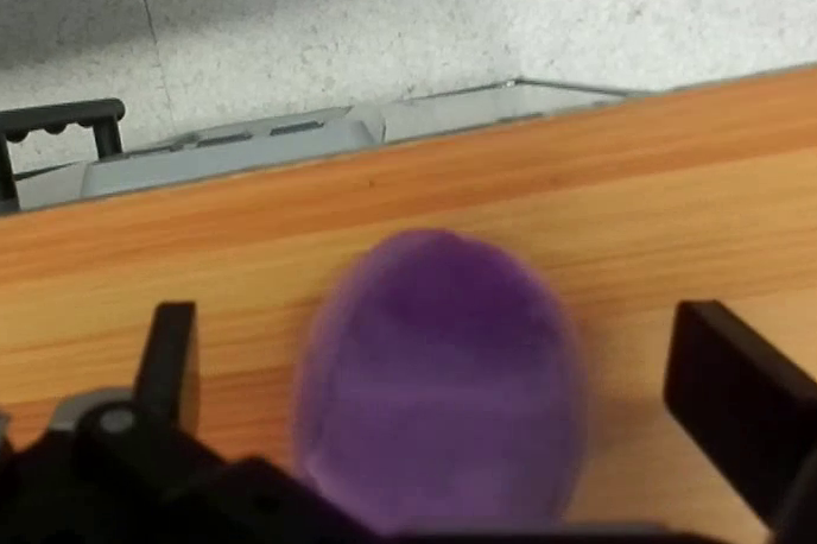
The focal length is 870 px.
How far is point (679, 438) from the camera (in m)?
0.198
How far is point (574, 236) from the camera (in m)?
0.193
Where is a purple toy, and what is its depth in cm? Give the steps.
Location: (439, 384)
Edges: (297, 381), (582, 381)
Size in pixels = 582 - 297 = 285 px
Physical size ≈ 6.2 cm
Depth = focal length * physical size / size in pixels = 870 * 6.2 / 285 = 18.9 cm
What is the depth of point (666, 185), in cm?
18.8
